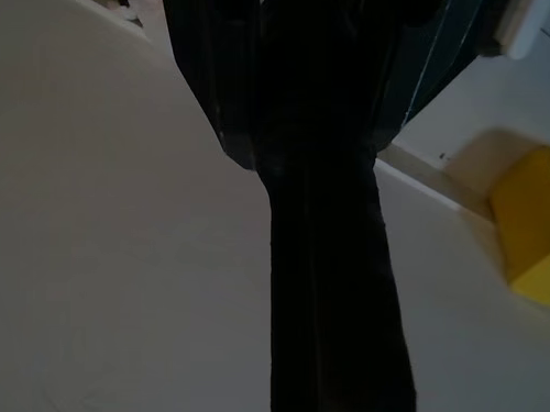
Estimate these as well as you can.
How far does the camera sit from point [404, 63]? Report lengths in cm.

7 centimetres

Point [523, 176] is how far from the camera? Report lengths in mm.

830 millimetres

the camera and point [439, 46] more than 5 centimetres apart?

yes

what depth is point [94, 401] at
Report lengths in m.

0.37 metres

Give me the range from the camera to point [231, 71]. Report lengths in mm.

70 millimetres

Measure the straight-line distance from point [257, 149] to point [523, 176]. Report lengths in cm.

88 centimetres

